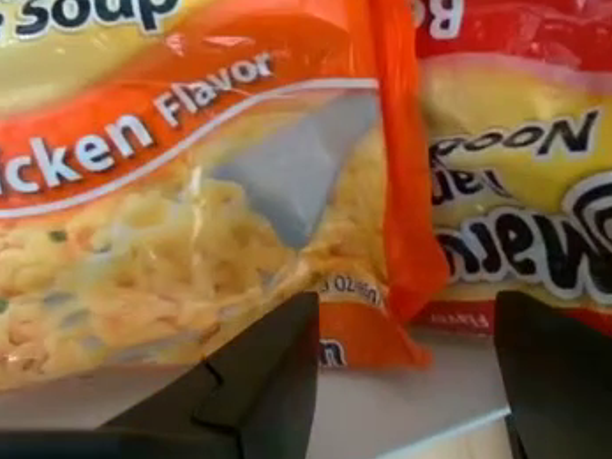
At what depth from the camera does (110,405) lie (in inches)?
4.33

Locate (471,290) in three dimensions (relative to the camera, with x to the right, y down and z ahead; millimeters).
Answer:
(32, 12, 108)

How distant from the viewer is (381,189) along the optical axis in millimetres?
104

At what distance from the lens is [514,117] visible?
0.292ft

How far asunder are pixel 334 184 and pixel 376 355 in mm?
34

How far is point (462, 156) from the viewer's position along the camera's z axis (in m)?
0.10

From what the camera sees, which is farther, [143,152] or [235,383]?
[143,152]

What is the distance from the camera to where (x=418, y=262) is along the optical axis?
105 millimetres

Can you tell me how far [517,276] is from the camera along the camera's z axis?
3.96 inches

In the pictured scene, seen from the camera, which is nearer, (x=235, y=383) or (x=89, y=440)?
(x=89, y=440)

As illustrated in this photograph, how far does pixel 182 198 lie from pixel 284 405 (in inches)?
1.84

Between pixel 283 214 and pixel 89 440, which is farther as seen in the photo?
pixel 283 214

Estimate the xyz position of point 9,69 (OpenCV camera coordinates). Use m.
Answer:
(-0.050, -0.027, 0.099)

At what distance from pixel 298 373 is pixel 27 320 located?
57mm

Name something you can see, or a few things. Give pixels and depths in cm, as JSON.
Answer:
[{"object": "noodle packets", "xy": [101, 159], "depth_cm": 10.5}]

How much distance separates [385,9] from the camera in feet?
0.31

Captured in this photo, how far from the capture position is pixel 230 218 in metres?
0.11
